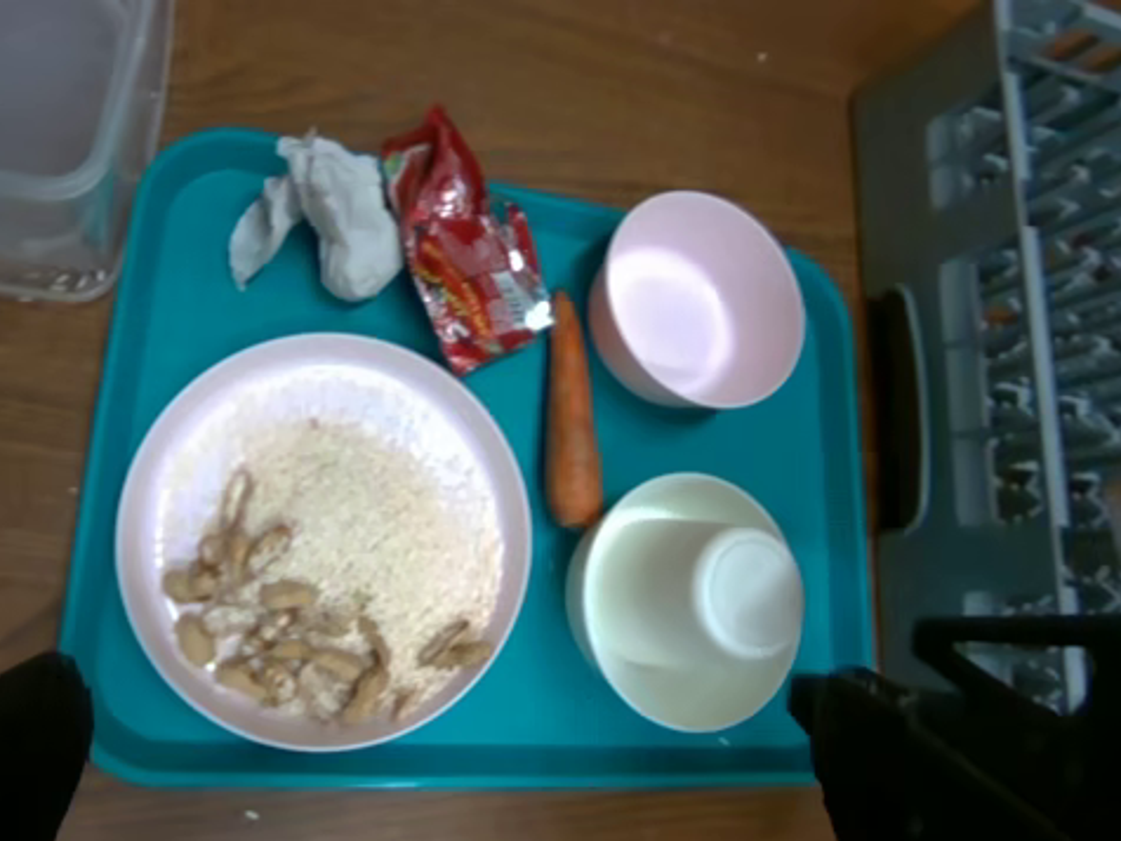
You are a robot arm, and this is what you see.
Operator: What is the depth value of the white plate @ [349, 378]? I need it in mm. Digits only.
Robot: 371
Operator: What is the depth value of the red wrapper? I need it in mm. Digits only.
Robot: 399
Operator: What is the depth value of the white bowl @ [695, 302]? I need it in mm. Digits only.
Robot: 443
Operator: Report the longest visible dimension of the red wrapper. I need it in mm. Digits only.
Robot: 120
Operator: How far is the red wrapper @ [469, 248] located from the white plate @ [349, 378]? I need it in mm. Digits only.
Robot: 95
